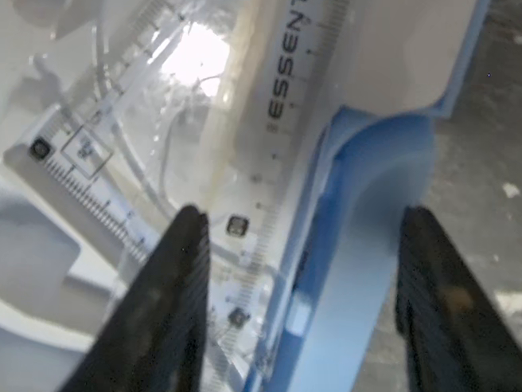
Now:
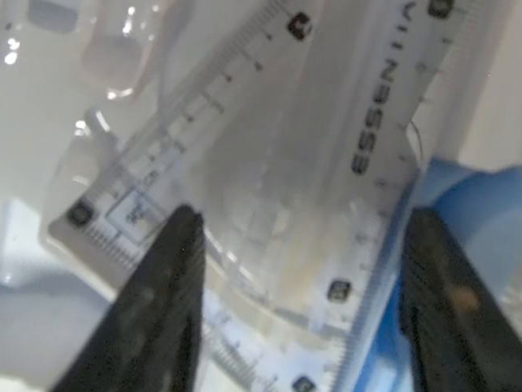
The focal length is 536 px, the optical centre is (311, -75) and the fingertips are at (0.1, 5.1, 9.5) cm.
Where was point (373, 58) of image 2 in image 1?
[280, 10]
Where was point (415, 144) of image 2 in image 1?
[319, 91]
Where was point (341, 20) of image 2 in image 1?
out of view
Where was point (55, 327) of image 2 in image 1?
[17, 250]
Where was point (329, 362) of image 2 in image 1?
[261, 296]
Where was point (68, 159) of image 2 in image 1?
[18, 95]
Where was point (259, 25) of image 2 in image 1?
out of view
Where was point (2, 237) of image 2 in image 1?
out of view
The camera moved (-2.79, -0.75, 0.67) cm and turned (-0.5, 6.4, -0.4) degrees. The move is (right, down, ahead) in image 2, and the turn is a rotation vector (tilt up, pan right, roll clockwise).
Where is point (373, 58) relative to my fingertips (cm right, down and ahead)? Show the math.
Match in image 1: (280, 10)
Lens distortion: small
With the camera's turn undone = (280, 10) rotated by (0.5, -6.4, 0.4) degrees = (219, 6)
Parallax in x = 219 − 373 = -154 px
Pixels from centre = 219 − 311 = -92 px
Depth = (focal length × move right − pixels from centre × move ahead) / parallax = (536 × (-2.79) − (-92) × 0.67) / (-154) = (-1495.44 − (-61.64)) / (-154) = -1433.8 / (-154) = 9.3 cm
Right of the camera = (x − centre x) × depth / focal length = (373 − 311) × 9.3 / 536 = 1.1 cm
Down from the camera = (y − centre y) × depth / focal length = (58 − (-75)) × 9.3 / 536 = 2.3 cm
Offset = (right, down, depth) − fingertips = (1.1, 2.3, 9.3) − (0.1, 5.1, 9.5) = (1.0, -2.8, -0.2) cm
Between the fingers? no
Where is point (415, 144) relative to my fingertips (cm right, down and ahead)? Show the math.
Match in image 1: (319, 91)
Lens distortion: small
With the camera's turn undone = (319, 91) rotated by (0.5, -6.4, 0.4) degrees = (258, 86)
Parallax in x = 258 − 415 = -157 px
Pixels from centre = 258 − 311 = -53 px
Depth = (focal length × move right − pixels from centre × move ahead) / parallax = (536 × (-2.79) − (-53) × 0.67) / (-157) = (-1495.44 − (-35.51)) / (-157) = -1459.93 / (-157) = 9.3 cm
Right of the camera ≈ 1.8 cm
Down from the camera ≈ 3.6 cm
Offset = (right, down, depth) − fingertips = (1.8, 3.6, 9.3) − (0.1, 5.1, 9.5) = (1.7, -1.5, -0.2) cm
Between the fingers? maybe
